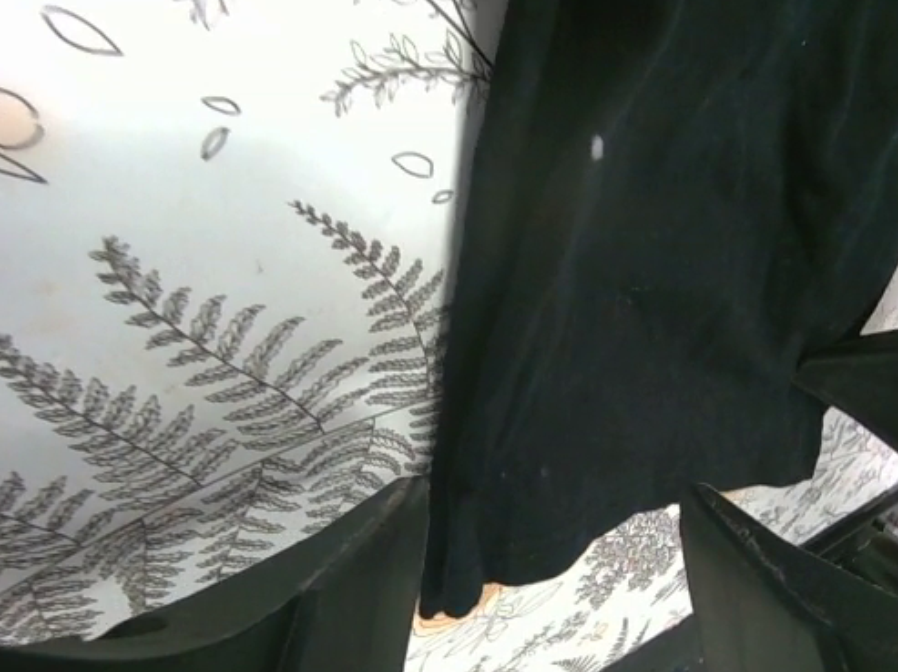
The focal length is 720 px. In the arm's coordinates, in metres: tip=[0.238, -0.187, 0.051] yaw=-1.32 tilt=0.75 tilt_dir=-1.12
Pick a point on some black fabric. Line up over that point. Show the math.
Black fabric: at (780, 110)
Spot straight below the gripper: (466, 422)
Error right in the image ≈ 0.101 m
Error up in the image ≈ 0.048 m
Image right, in the arm's axes = (cos(yaw), sin(yaw)) = (cos(-1.32), sin(-1.32)) = (0.248, -0.969)
Image up, in the arm's axes = (-sin(yaw), cos(yaw)) = (0.969, 0.248)
Move = error right * image right + error up * image up = 0.101 * (0.248, -0.969) + 0.048 * (0.969, 0.248) = (0.072, -0.086) m
Target = tip + move = (0.238, -0.187) + (0.072, -0.086) = (0.310, -0.273) m
Distance to move = sqrt(0.072^2 + (-0.086)^2) = 0.112 m
Already lined up (within 0.02 m)? 0.112 >= 0.02, so no
